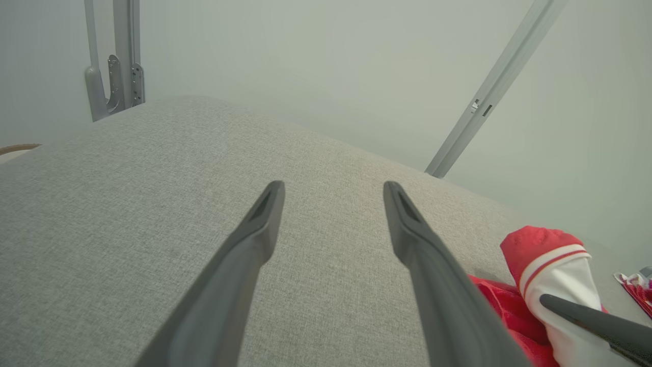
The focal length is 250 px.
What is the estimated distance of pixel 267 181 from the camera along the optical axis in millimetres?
297

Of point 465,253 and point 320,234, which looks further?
point 465,253

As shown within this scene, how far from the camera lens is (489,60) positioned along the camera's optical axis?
2.070 ft

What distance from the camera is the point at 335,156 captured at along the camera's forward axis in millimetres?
408

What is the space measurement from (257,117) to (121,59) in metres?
0.629

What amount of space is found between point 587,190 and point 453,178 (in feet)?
1.413

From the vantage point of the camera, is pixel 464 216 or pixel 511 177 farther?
pixel 511 177

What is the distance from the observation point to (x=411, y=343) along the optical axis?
0.662 feet

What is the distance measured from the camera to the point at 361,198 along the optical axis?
0.330 m

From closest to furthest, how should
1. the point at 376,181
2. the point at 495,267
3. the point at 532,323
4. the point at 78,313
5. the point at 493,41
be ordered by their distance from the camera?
the point at 78,313 < the point at 532,323 < the point at 495,267 < the point at 376,181 < the point at 493,41

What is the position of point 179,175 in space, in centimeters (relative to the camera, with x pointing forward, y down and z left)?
(26.5, -0.1, 15.9)

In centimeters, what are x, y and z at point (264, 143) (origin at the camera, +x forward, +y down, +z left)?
(36.8, -4.8, 9.3)

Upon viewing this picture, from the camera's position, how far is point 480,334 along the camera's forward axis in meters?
0.054

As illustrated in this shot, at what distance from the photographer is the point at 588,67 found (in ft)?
1.990

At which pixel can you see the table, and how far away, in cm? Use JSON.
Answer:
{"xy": [152, 179], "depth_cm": 25.0}

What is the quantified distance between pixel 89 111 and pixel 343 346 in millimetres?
865

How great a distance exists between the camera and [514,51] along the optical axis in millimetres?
613

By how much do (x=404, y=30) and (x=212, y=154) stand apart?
571mm
